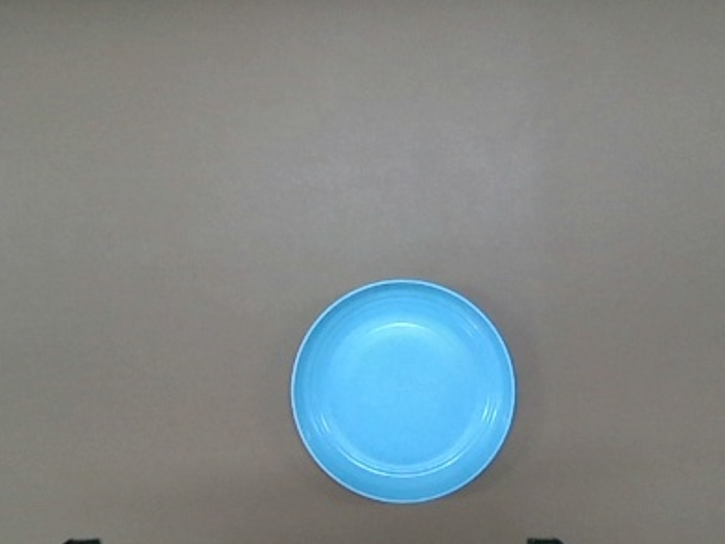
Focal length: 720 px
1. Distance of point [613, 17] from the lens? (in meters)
Its depth is about 0.654 m.
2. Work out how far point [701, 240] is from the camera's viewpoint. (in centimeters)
That's 64.4 cm.
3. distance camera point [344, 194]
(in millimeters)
660 mm.
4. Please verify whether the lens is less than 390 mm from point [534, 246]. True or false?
False
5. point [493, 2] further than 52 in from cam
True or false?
False
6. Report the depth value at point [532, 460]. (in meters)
0.645 m, roughly.
